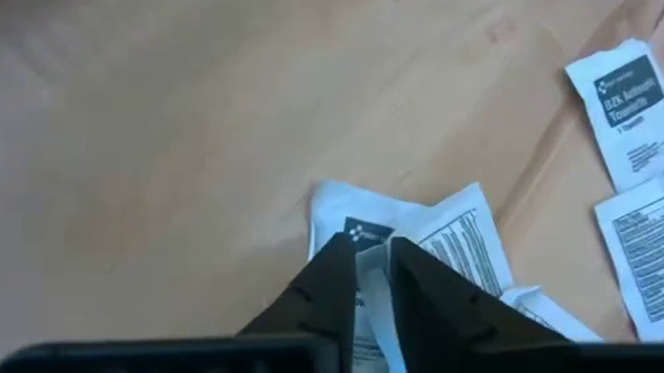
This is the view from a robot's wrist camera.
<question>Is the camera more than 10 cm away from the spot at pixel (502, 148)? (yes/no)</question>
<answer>yes</answer>
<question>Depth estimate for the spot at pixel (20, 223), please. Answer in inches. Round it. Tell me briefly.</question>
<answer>From the lens, the spot at pixel (20, 223) is about 4 in away.</answer>
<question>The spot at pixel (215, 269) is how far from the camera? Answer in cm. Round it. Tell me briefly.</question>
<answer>Relative to the camera, the spot at pixel (215, 269) sits at a depth of 11 cm.</answer>
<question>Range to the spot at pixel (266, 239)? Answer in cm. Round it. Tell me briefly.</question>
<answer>From the lens, the spot at pixel (266, 239) is about 12 cm away.</answer>
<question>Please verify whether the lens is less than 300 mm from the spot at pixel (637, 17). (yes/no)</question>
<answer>yes</answer>
